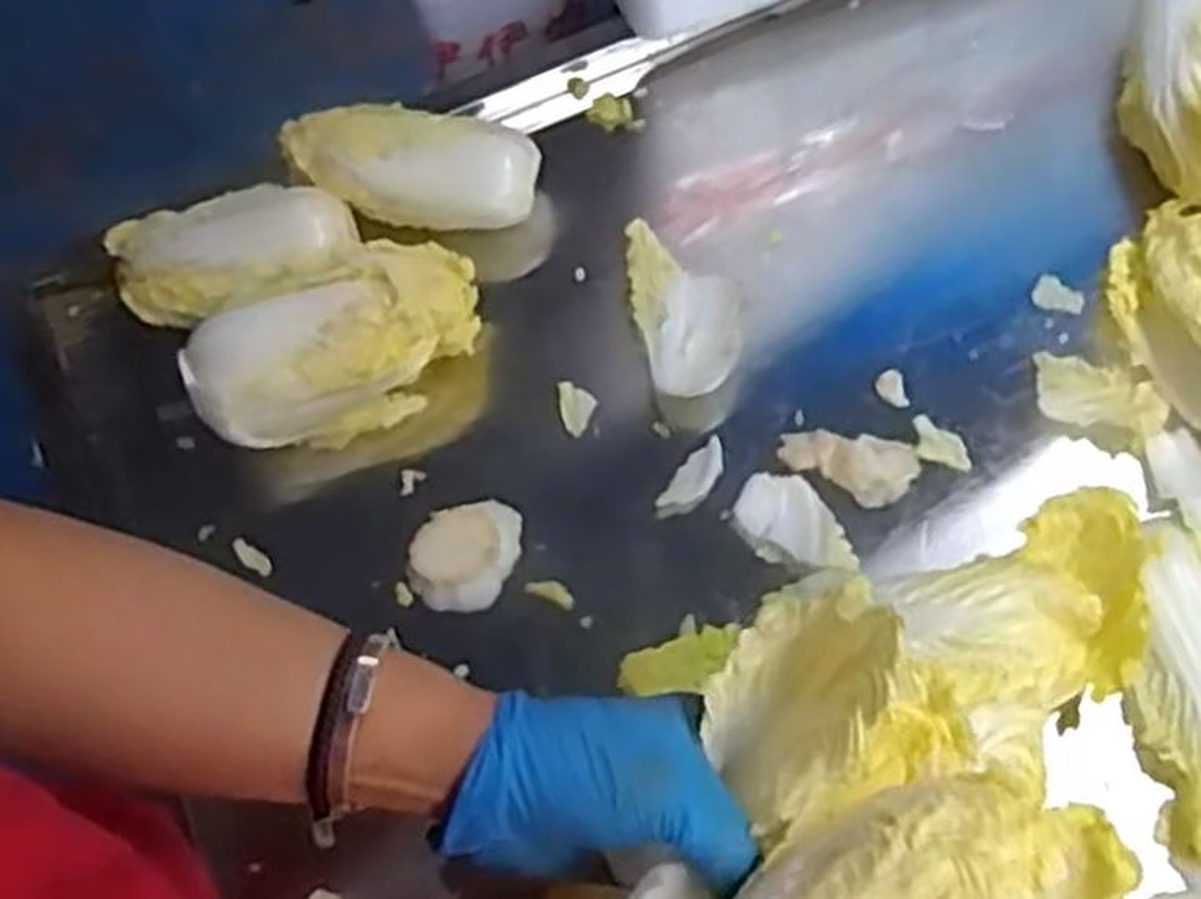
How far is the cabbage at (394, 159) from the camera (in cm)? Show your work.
Endpoints: (278, 141), (535, 189)
True span ≈ 12.9 cm
Apparent span = √((535 − 278)² + (189 − 141)²) = 261 px
Focal length ≈ 1220 px
Distance from the camera = focal length × true span ÷ apparent span = 1220 × 12.9 ÷ 261 = 60.3 cm
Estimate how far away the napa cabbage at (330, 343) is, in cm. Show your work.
Endpoints: (191, 402), (474, 267)
True span ≈ 14.5 cm
Apparent span = √((474 − 191)² + (402 − 267)²) = 314 px
Distance from the camera = focal length × true span ÷ apparent span = 1220 × 14.5 ÷ 314 = 56.3 cm
